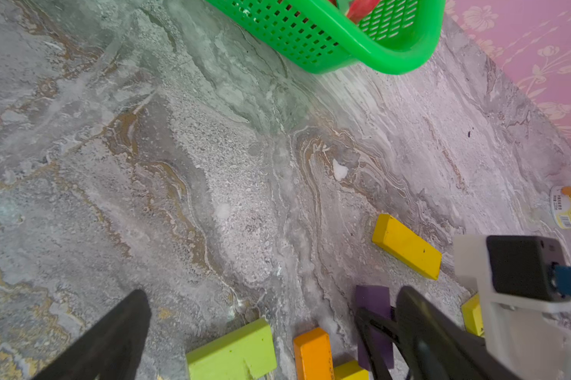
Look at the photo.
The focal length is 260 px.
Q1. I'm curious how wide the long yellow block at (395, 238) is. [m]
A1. approximately 0.033 m

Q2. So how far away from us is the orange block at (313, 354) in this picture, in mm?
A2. approximately 206 mm

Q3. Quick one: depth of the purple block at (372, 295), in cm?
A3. approximately 24.2 cm

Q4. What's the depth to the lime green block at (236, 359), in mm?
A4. approximately 179 mm

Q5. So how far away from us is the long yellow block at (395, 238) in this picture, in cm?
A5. approximately 26.5 cm

